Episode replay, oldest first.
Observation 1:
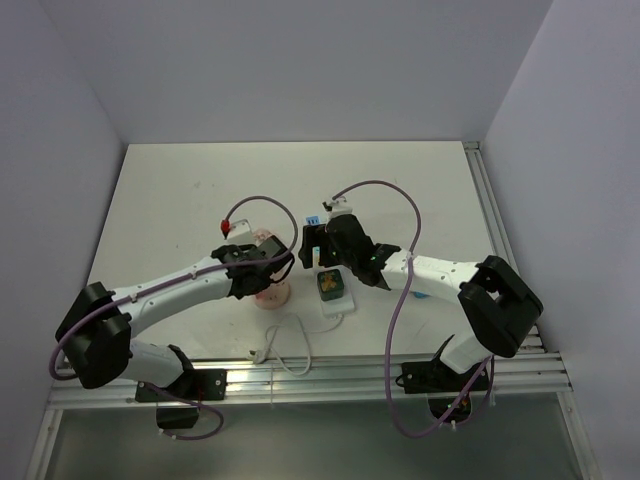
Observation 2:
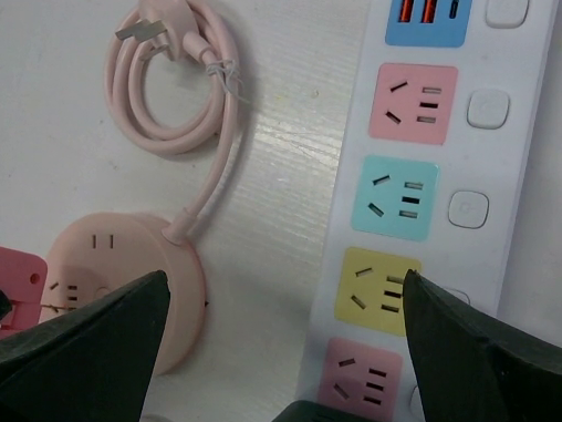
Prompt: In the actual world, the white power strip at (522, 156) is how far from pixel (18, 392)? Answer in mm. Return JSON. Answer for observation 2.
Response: {"result_mm": 180}

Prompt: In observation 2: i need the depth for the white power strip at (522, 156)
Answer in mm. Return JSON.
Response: {"result_mm": 171}

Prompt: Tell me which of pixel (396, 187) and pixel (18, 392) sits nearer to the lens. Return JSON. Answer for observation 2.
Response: {"result": "pixel (18, 392)"}

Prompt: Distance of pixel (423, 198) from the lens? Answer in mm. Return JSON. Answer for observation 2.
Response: {"result_mm": 184}

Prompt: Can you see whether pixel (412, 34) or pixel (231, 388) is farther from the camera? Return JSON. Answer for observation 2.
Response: {"result": "pixel (231, 388)"}

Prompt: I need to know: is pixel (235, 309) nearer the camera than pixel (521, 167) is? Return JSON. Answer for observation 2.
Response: {"result": false}

